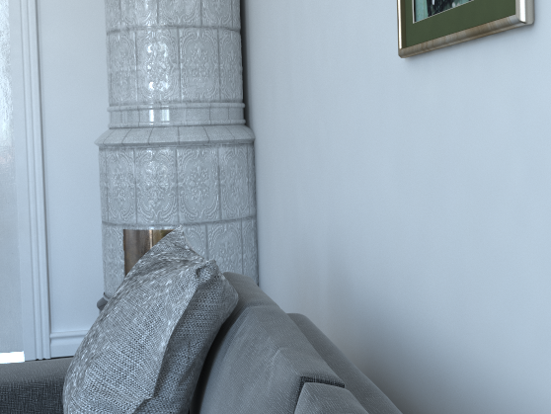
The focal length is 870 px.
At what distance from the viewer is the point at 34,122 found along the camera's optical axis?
4138mm

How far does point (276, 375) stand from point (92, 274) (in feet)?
9.94

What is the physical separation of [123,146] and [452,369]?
2.31 m

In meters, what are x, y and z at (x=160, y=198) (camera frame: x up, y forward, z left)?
(0.04, 3.62, 0.48)

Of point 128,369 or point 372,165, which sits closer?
point 128,369

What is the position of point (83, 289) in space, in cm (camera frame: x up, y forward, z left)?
(-40, 427, 93)

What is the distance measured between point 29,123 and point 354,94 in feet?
7.77

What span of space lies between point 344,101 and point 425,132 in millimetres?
622

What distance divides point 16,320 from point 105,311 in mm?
2600

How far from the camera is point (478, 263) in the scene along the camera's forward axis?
1478mm

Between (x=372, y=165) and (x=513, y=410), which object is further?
(x=372, y=165)

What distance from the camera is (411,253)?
1825 mm

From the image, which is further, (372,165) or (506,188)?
(372,165)

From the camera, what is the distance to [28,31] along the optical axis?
4.09 m

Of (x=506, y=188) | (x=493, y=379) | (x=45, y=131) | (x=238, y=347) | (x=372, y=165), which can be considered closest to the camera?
(x=506, y=188)

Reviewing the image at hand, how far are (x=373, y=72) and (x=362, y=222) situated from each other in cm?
39

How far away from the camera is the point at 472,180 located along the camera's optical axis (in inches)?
58.4

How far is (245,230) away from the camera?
3795 millimetres

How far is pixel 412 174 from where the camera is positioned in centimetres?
179

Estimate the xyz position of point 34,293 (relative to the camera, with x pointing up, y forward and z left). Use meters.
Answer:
(-0.41, 4.21, 1.15)

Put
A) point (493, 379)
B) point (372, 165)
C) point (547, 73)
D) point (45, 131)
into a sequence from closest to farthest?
point (547, 73)
point (493, 379)
point (372, 165)
point (45, 131)

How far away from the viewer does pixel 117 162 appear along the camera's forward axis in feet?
12.1

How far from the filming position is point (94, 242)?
4.26 metres
